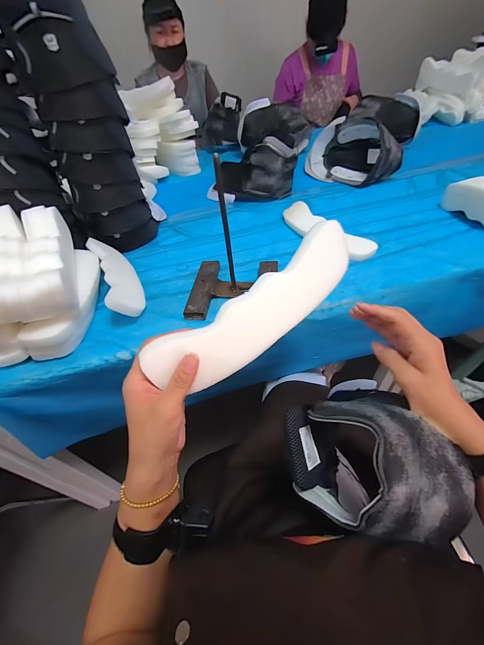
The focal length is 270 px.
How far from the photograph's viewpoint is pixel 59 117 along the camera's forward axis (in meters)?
0.490

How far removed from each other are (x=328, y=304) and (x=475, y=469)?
30.0 cm

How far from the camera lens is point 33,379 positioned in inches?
17.42

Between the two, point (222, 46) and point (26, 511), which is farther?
point (222, 46)

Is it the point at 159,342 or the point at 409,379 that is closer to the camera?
the point at 159,342

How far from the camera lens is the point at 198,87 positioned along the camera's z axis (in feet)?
4.590

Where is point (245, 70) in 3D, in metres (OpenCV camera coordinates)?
(0.029, -1.925, 2.073)

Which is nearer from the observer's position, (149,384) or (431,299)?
(149,384)

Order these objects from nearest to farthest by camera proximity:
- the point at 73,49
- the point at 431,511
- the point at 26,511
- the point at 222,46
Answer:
the point at 431,511, the point at 73,49, the point at 26,511, the point at 222,46

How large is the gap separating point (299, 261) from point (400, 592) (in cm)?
29.9

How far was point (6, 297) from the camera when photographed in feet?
1.220

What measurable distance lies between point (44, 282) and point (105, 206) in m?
0.291

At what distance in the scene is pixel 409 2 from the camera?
1.567 metres

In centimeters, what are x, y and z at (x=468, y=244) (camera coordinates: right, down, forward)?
(49.9, -17.1, 59.8)

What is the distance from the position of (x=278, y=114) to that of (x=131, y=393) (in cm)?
118.8

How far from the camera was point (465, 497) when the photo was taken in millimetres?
262

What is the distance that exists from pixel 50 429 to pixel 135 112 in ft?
3.433

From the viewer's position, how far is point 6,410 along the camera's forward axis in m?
0.467

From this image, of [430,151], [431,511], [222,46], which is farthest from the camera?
[222,46]

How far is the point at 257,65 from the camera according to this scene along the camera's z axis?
2046mm

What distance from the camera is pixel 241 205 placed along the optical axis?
83.1 centimetres

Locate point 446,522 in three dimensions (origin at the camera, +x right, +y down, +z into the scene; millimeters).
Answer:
(196, 191, 258)

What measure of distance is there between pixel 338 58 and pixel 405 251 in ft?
5.540
